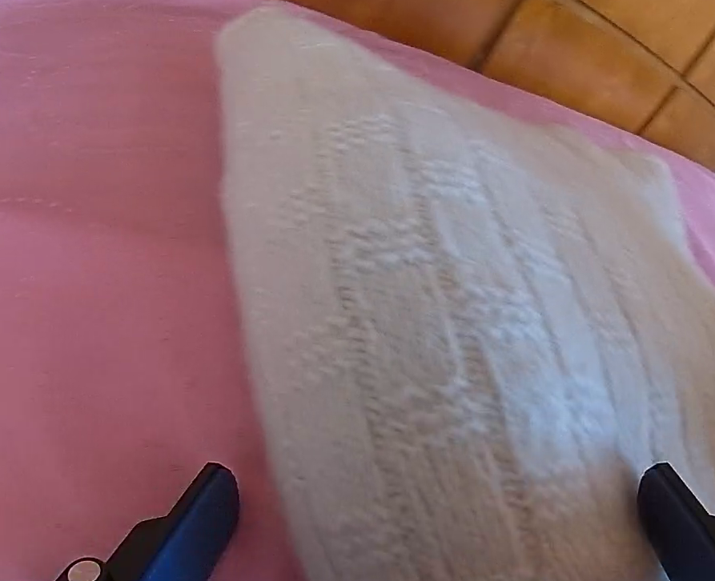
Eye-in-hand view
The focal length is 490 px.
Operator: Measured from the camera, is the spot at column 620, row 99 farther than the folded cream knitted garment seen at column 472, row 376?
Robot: yes
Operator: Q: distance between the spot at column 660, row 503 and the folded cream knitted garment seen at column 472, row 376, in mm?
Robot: ~53 millimetres
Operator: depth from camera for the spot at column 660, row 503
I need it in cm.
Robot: ~8.7 centimetres
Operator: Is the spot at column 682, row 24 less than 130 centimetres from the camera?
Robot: yes
